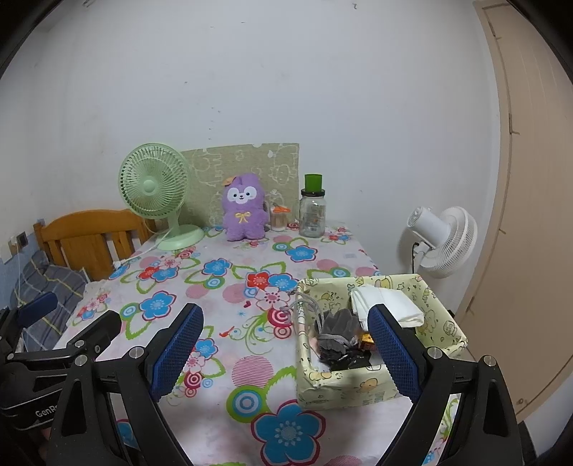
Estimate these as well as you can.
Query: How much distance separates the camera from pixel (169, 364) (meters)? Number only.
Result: 0.070
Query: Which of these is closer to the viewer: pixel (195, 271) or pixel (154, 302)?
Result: pixel (154, 302)
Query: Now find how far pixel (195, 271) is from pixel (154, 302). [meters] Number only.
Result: 0.135
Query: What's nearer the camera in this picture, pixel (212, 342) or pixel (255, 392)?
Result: pixel (255, 392)
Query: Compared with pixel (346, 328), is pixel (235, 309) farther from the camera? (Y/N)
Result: Y
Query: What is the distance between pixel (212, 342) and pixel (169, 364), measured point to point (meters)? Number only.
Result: 0.276
